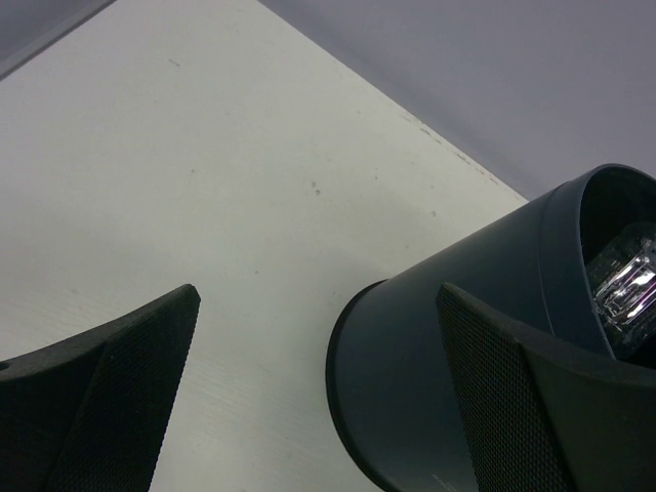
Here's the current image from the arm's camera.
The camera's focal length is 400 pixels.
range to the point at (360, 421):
0.34 metres
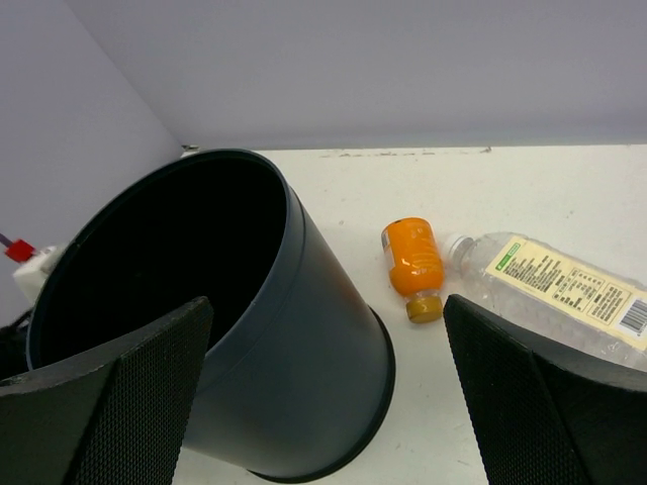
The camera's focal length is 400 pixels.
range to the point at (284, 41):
0.61 metres
